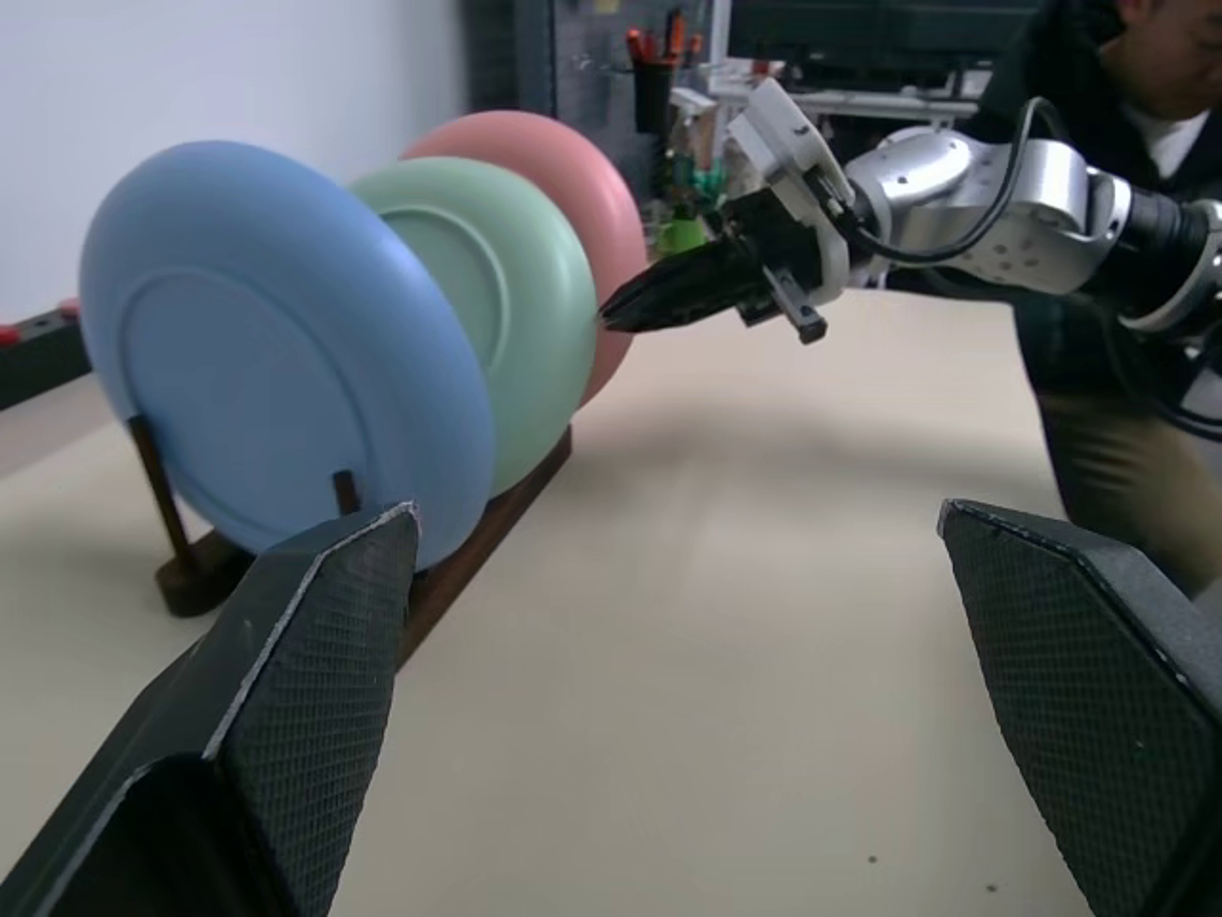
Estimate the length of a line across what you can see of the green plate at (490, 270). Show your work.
Actual span ≈ 13.8 cm
Opposite edges: (439, 159), (564, 428)
Apparent span = sqrt((564 - 439)^2 + (428 - 159)^2) = 297 px
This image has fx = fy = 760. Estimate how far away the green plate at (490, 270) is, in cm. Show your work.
Depth = focal length * actual span / apparent span = 760 * 13.8 / 297 = 35.3 cm
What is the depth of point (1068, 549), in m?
0.075
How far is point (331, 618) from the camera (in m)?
0.074
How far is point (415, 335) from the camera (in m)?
0.243
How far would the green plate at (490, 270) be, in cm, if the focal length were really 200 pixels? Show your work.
Depth = focal length * actual span / apparent span = 200 * 13.8 / 297 = 9.3 cm
